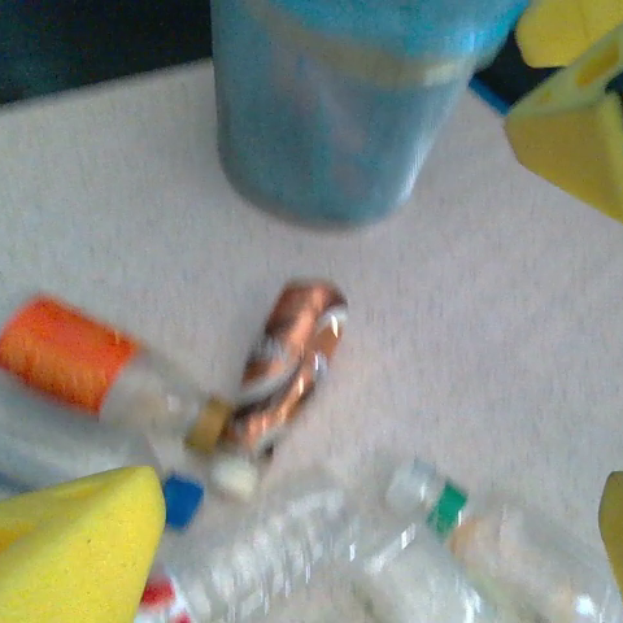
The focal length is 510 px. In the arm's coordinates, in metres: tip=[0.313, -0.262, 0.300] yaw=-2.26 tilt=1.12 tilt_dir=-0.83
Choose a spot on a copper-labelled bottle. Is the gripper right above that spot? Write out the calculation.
Copper-labelled bottle: pixel (287, 364)
Where the gripper would land: (260, 614)
Gap right in the picture ≈ -0.003 m
Gap up in the picture ≈ 0.152 m
Picture right, in the arm's axes = (cos(yaw), sin(yaw)) = (cos(-2.26), sin(-2.26)) = (-0.636, -0.772)
Picture up, in the arm's axes = (-sin(yaw), cos(yaw)) = (0.772, -0.636)
Move = gap right · picture right + gap up · picture up = -0.003 · (-0.636, -0.772) + 0.152 · (0.772, -0.636) = (0.119, -0.094) m
Goal = tip + move = (0.313, -0.262) + (0.119, -0.094) = (0.432, -0.356) m
Distance to move = √(0.119² + (-0.094)²) = 0.152 m
Lined up (within 0.02 m)? 0.152 ≥ 0.02, so no
